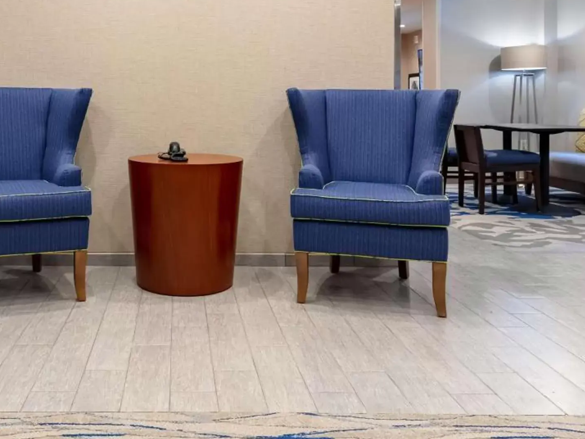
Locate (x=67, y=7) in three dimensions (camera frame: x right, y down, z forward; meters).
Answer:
(-1.38, -1.30, 4.11)

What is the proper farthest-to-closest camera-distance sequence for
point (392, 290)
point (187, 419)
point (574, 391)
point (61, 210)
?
point (392, 290)
point (61, 210)
point (574, 391)
point (187, 419)

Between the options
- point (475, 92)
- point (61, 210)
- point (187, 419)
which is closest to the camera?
point (187, 419)

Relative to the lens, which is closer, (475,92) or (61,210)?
(61,210)

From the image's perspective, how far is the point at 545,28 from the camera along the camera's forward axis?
33.0 feet

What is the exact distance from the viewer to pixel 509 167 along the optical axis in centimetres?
732

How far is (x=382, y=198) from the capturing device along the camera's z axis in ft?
11.4

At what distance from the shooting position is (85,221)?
345cm

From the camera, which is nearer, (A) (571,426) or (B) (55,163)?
(A) (571,426)

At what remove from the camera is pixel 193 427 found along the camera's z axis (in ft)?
6.80

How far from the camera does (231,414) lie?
2.20m

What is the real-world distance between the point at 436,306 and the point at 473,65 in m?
7.43

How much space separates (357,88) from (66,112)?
5.87 ft

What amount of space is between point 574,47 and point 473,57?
1.24 metres

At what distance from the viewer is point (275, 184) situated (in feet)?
14.6

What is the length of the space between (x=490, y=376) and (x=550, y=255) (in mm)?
2666

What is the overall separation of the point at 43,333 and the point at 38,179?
130 cm

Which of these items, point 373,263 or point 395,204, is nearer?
point 395,204

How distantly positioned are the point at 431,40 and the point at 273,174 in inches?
234

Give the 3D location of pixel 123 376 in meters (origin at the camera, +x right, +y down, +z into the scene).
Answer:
(-0.60, 0.56, 2.46)

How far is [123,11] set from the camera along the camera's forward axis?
417cm

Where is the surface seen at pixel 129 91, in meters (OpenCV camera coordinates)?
(-1.01, -0.79, 4.23)

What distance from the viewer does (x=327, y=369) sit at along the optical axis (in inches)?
105
